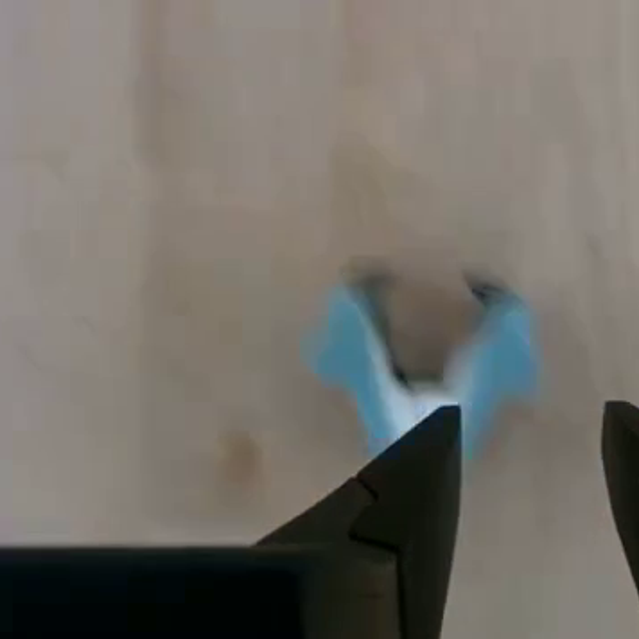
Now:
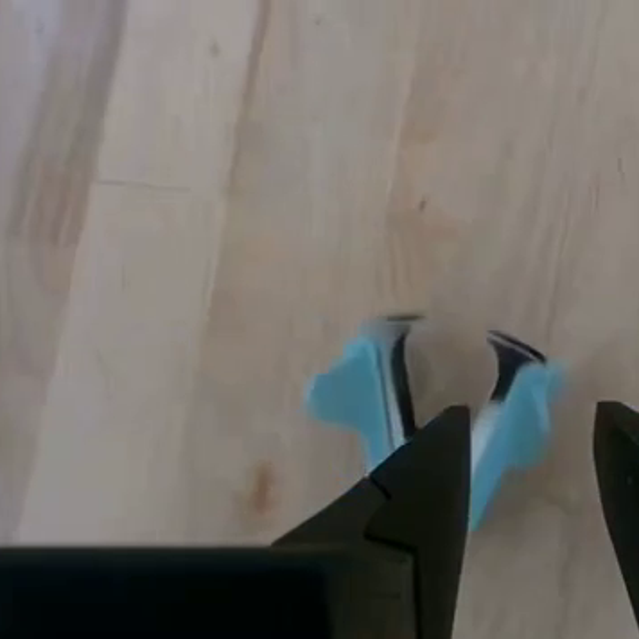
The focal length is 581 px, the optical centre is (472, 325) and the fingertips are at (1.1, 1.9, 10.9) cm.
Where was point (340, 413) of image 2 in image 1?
[333, 368]
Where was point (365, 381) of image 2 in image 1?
[354, 337]
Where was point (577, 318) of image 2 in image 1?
[528, 249]
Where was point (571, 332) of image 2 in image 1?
[521, 264]
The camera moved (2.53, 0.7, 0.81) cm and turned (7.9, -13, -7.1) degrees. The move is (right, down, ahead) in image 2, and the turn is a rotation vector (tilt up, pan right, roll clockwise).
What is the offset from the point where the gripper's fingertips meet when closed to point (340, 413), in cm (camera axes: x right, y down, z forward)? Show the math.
Same point in image 1: (333, 368)
Lens distortion: small
Corrected for the turn = (333, 368) rotated by (-7.9, 13, 7.1) degrees = (457, 438)
Parallax in x = 457 - 340 = 117 px
Pixels from centre = 457 - 472 = -15 px
Depth = (focal length × move right - pixels from centre × move ahead) / parallax = (581 × 2.53 - (-15) × 0.81) / 117 = (1469.93 - (-12.15)) / 117 = 1482.08 / 117 = 12.7 cm
Right of the camera = (x - centre x) × depth / focal length = (340 - 472) × 12.7 / 581 = -2.9 cm
Down from the camera = (y - centre y) × depth / focal length = (413 - 325) × 12.7 / 581 = 1.9 cm
From the fingertips = (right, down, depth) - fingertips = (-2.9, 1.9, 12.7) - (1.1, 1.9, 10.9) = (-4.0, 0.0, 1.8) cm
Is that point where the fingertips would close? no
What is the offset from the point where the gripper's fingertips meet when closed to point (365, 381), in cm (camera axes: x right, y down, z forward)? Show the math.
Same point in image 1: (354, 337)
Lens distortion: small
Corrected for the turn = (354, 337) rotated by (-7.9, 13, 7.1) degrees = (481, 410)
Parallax in x = 481 - 365 = 116 px
Pixels from centre = 481 - 472 = 9 px
Depth = (focal length × move right - pixels from centre × move ahead) / parallax = (581 × 2.53 - 9 × 0.81) / 116 = (1469.93 - 7.29) / 116 = 1462.64 / 116 = 12.6 cm
Right of the camera = (x - centre x) × depth / focal length = (365 - 472) × 12.6 / 581 = -2.3 cm
Down from the camera = (y - centre y) × depth / focal length = (381 - 325) × 12.6 / 581 = 1.2 cm
From the fingertips = (right, down, depth) - fingertips = (-2.3, 1.2, 12.6) - (1.1, 1.9, 10.9) = (-3.4, -0.7, 1.7) cm
Is that point where the fingertips would close? no
